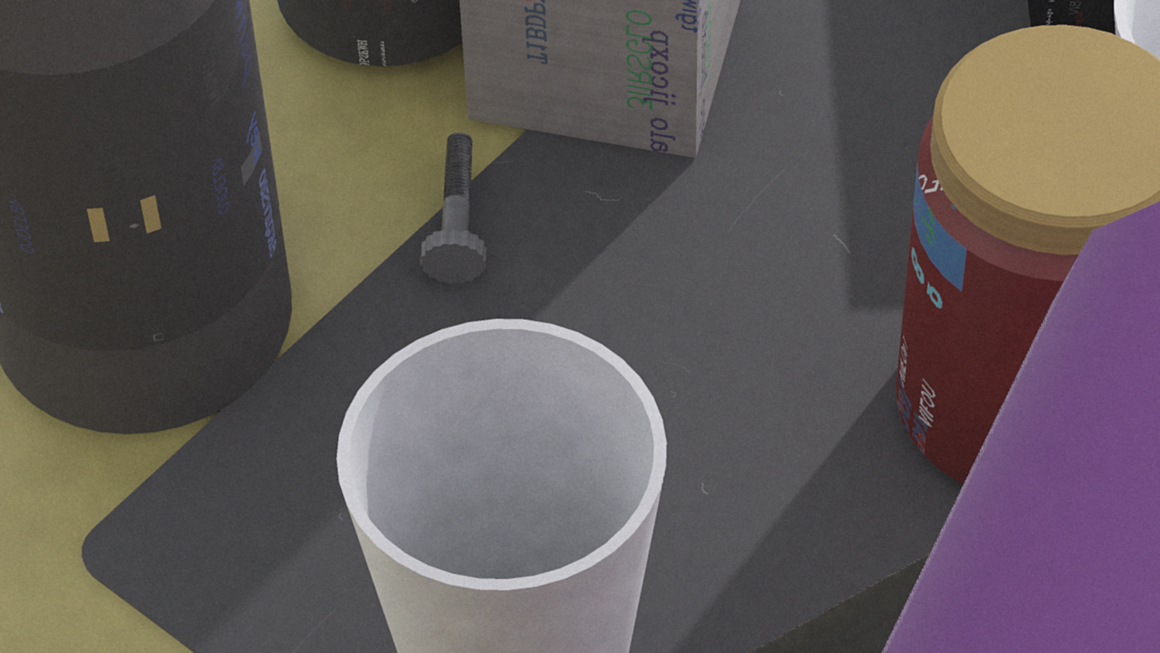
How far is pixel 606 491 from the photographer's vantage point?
860 millimetres

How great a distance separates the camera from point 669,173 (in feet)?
3.294

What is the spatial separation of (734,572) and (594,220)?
0.429 ft

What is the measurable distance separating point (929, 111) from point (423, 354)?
0.808ft

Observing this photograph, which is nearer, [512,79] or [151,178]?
[151,178]

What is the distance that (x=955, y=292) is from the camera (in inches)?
34.15

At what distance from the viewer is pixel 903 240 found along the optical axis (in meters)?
0.987

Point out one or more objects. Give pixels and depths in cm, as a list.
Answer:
- cup (505, 490): 87.8 cm

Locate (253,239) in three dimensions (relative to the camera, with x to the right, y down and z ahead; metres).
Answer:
(-0.090, -0.024, 0.919)

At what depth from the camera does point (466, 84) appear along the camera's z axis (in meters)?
1.004

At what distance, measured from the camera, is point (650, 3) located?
3.137 ft

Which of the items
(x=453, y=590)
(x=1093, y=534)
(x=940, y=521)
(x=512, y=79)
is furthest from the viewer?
(x=512, y=79)

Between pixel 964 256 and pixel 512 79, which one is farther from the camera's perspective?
pixel 512 79

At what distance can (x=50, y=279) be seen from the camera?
2.939 ft

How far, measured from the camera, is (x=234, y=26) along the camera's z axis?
858 mm

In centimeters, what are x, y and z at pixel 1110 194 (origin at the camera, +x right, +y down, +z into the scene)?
(13.3, -3.3, 83.5)

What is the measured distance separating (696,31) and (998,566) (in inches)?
21.86

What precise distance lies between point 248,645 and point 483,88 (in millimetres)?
196
